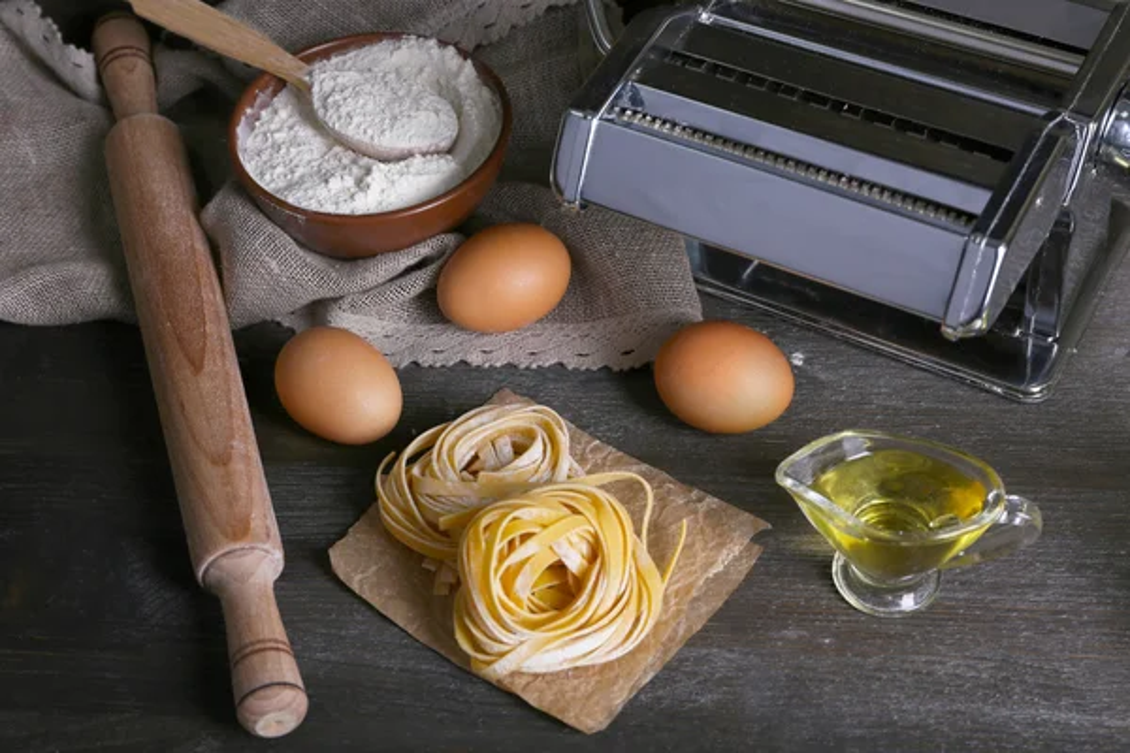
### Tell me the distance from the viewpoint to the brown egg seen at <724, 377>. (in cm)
approx. 93.9 centimetres

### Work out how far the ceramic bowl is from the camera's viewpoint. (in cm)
approx. 97.3 centimetres

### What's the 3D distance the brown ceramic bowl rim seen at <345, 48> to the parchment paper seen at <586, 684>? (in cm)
approx. 33.2 centimetres

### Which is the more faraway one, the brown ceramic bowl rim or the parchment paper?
the brown ceramic bowl rim

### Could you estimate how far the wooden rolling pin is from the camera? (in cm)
approx. 94.4 centimetres

